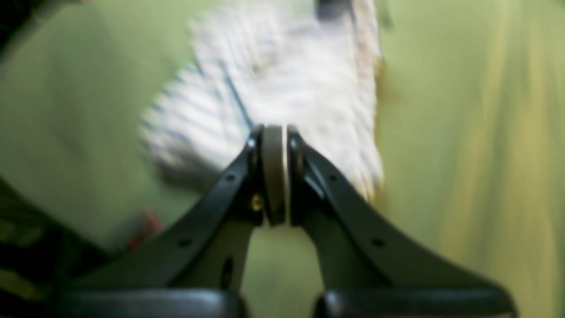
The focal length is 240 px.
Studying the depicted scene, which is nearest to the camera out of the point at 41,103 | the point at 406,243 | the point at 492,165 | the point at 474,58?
the point at 406,243

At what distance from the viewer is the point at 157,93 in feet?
1.028

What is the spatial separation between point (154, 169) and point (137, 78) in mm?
157

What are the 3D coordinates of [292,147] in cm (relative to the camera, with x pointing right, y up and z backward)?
(0.4, 0.5, -10.0)

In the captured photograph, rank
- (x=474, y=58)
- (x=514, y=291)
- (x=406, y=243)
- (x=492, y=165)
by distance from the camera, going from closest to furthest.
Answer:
(x=406, y=243)
(x=514, y=291)
(x=492, y=165)
(x=474, y=58)

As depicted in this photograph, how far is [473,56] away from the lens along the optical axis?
10.52 inches

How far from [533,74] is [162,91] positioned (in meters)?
0.419

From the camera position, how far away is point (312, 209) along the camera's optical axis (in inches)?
3.51

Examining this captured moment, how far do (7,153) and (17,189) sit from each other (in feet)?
0.224

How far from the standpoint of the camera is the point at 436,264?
5.1 centimetres

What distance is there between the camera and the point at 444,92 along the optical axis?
0.812 feet

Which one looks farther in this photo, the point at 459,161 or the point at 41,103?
the point at 41,103

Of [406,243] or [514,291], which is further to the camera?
[514,291]

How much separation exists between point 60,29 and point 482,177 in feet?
2.128

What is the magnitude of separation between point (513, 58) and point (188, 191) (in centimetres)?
36.9

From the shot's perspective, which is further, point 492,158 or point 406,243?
point 492,158

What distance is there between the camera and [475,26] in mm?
293

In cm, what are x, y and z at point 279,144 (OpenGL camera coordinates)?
(-0.1, 0.6, -9.9)

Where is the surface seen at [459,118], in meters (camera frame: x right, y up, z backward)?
(0.168, 0.039, -0.229)

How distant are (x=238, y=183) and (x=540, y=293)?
0.214 metres

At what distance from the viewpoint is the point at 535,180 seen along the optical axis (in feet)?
0.626

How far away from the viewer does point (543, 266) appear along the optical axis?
0.531 feet

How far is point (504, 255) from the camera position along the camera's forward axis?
0.552 ft
